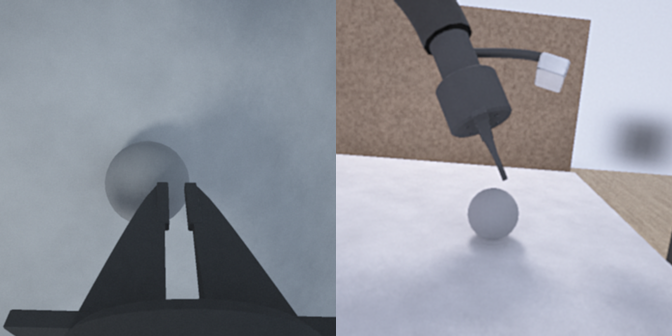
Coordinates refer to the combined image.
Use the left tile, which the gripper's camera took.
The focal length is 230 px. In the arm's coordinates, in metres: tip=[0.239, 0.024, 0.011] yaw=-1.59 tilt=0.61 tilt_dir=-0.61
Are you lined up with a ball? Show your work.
Ball: pixel (143, 176)
Where the gripper would land if it went straight down: (165, 179)
Error right in the image ≈ -0.015 m
Error up in the image ≈ 0.003 m
Image right, in the arm's axes = (cos(yaw), sin(yaw)) = (cos(-1.59), sin(-1.59)) = (-0.019, -1.000)
Image up, in the arm's axes = (-sin(yaw), cos(yaw)) = (1.000, -0.019)
Move = error right * image right + error up * image up = -0.015 * (-0.019, -1.000) + 0.003 * (1.000, -0.019) = (0.003, 0.015) m
Target = tip + move = (0.239, 0.024) + (0.003, 0.015) = (0.242, 0.039) m
Distance to move = sqrt(0.003^2 + 0.015^2) = 0.015 m
Lined up (within 0.02 m)? 0.015 < 0.02, so yes
